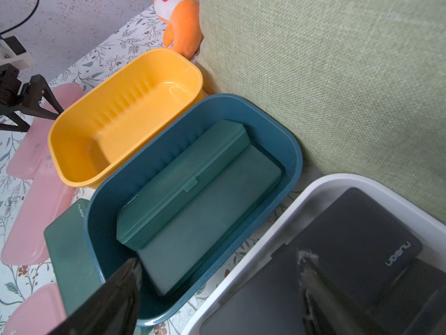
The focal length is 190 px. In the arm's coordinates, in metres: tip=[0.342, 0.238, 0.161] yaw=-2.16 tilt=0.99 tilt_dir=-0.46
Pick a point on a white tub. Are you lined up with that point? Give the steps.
White tub: pixel (242, 269)
Going straight down, the gripper lands at: (236, 274)
Offset right in the picture ≈ 0.006 m
Offset up in the picture ≈ 0.003 m
Picture right, in the arm's axes = (cos(yaw), sin(yaw)) = (cos(-2.16), sin(-2.16)) = (-0.556, -0.831)
Picture up, in the arm's axes = (-sin(yaw), cos(yaw)) = (0.831, -0.556)
Move = offset right * picture right + offset up * picture up = 0.006 * (-0.556, -0.831) + 0.003 * (0.831, -0.556) = (-0.001, -0.007) m
Target = tip + move = (0.342, 0.238) + (-0.001, -0.007) = (0.341, 0.231) m
Length of the move = sqrt((-0.001)^2 + (-0.007)^2) = 0.007 m
Lined up (within 0.02 m)? 0.007 < 0.02, so yes
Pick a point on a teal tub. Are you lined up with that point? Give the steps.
Teal tub: pixel (285, 133)
Going straight down, the gripper lands at: (236, 274)
Offset right in the picture ≈ 0.061 m
Offset up in the picture ≈ 0.131 m
Picture right, in the arm's axes = (cos(yaw), sin(yaw)) = (cos(-2.16), sin(-2.16)) = (-0.556, -0.831)
Picture up, in the arm's axes = (-sin(yaw), cos(yaw)) = (0.831, -0.556)
Move = offset right * picture right + offset up * picture up = 0.061 * (-0.556, -0.831) + 0.131 * (0.831, -0.556) = (0.075, -0.124) m
Target = tip + move = (0.342, 0.238) + (0.075, -0.124) = (0.417, 0.114) m
Length of the move = sqrt(0.075^2 + (-0.124)^2) = 0.145 m
Lined up (within 0.02 m)? 0.145 >= 0.02, so no
